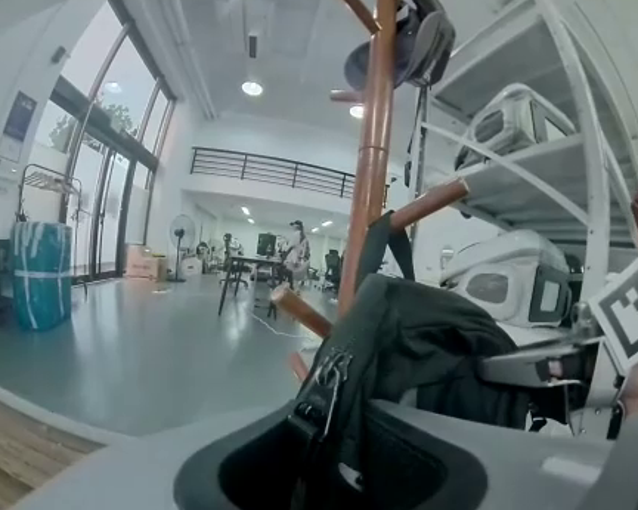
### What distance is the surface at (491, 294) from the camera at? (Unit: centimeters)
It's 46.1 centimeters away.

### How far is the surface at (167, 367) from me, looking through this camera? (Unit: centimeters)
That's 135.2 centimeters.

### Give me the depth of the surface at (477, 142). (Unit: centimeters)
The camera is 52.7 centimeters from the surface at (477, 142).

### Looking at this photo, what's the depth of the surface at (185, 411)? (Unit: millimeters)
It's about 959 millimeters away.

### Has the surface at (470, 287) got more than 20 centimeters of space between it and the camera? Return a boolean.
true

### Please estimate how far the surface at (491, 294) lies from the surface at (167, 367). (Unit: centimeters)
~194.0 centimeters

